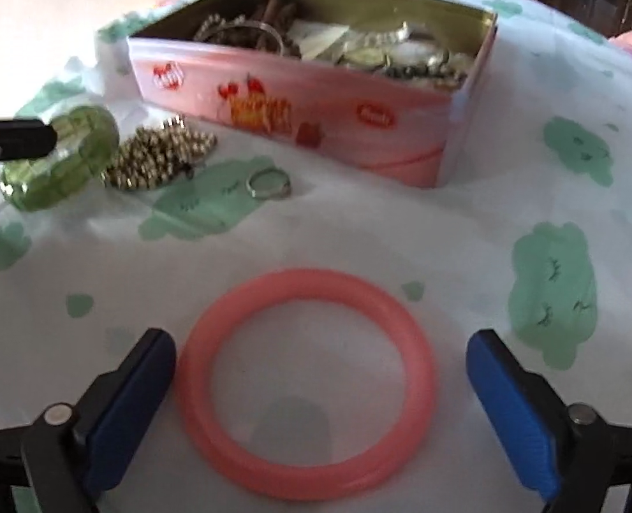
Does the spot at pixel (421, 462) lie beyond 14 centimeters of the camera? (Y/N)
N.

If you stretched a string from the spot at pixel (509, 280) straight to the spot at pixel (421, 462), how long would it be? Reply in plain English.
The vector from the spot at pixel (509, 280) to the spot at pixel (421, 462) has a length of 8 centimeters.

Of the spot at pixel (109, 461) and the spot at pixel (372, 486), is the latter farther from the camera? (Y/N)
Y.

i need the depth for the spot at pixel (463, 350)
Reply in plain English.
The depth of the spot at pixel (463, 350) is 12 centimeters.

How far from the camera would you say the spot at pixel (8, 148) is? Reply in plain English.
The estimated depth of the spot at pixel (8, 148) from the camera is 13 centimeters.

